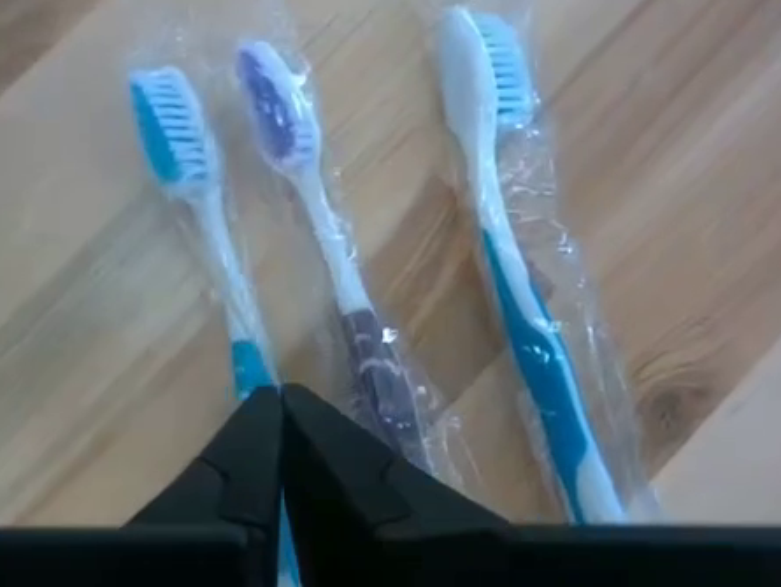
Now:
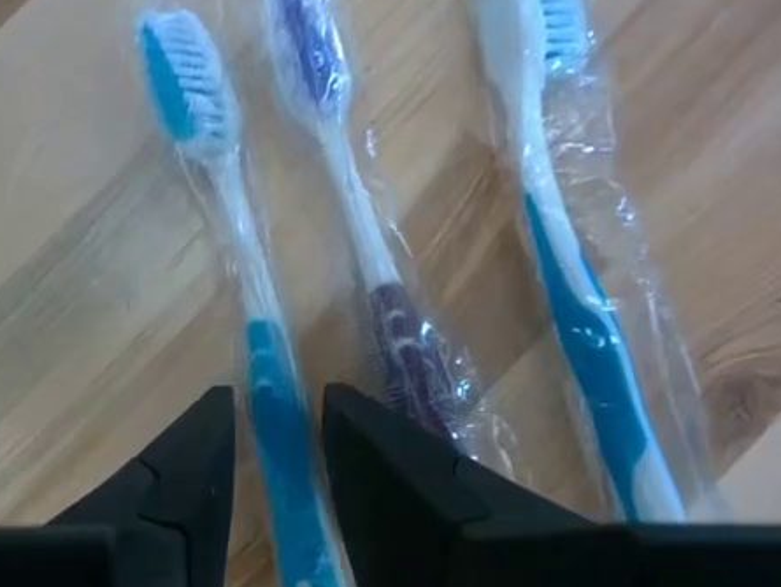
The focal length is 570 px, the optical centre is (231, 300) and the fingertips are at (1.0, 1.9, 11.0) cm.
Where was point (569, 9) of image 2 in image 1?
[517, 72]
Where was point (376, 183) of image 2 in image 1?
[345, 222]
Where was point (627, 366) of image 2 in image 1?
[570, 379]
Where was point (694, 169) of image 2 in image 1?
[624, 210]
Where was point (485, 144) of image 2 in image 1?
[448, 186]
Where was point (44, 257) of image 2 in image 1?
[54, 286]
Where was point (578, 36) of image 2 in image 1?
[524, 95]
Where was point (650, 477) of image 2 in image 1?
[590, 479]
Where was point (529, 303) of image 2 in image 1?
[488, 326]
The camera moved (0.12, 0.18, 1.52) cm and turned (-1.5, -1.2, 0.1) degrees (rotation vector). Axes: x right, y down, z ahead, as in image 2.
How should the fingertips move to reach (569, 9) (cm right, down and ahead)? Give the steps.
Match in image 1: (517, 72)
Lens distortion: small
Without the rotation = (517, 72) rotated by (1.5, 1.2, -0.1) degrees = (535, 51)
Parallax in y = 51 - 9 = 42 px
Pixels from centre = 51 - 300 = -249 px
Depth = (focal length * move down - pixels from centre * move ahead) / parallax = (570 * 0.18 - (-249) * 1.52) / 42 = (102.6 - (-378.48)) / 42 = 481.08 / 42 = 11.5 cm
Right of the camera = (x - centre x) * depth / focal length = (569 - 231) * 11.5 / 570 = 6.8 cm
Down from the camera = (y - centre y) * depth / focal length = (9 - 300) * 11.5 / 570 = -5.9 cm
From the fingertips = (right, down, depth) - fingertips = (6.8, -5.9, 11.5) - (1.0, 1.9, 11.0) = (5.8, -7.8, 0.5) cm
Would the fingertips close on that exact spot? no
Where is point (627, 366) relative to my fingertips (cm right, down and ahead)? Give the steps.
Match in image 1: (570, 379)
Lens distortion: small
Without the rotation = (570, 379) rotated by (1.5, 1.2, -0.1) degrees = (585, 364)
Parallax in x = 585 - 627 = -42 px
Pixels from centre = 585 - 231 = 354 px
Depth = (focal length * move right - pixels from centre * move ahead) / parallax = (570 * 0.12 - 354 * 1.52) / (-42) = (68.4 - 538.08) / (-42) = -469.68 / (-42) = 11.2 cm
Right of the camera = (x - centre x) * depth / focal length = (627 - 231) * 11.2 / 570 = 7.8 cm
Down from the camera = (y - centre y) * depth / focal length = (366 - 300) * 11.2 / 570 = 1.3 cm
From the fingertips = (right, down, depth) - fingertips = (7.8, 1.3, 11.2) - (1.0, 1.9, 11.0) = (6.8, -0.6, 0.2) cm
Would the fingertips close on that exact spot? no
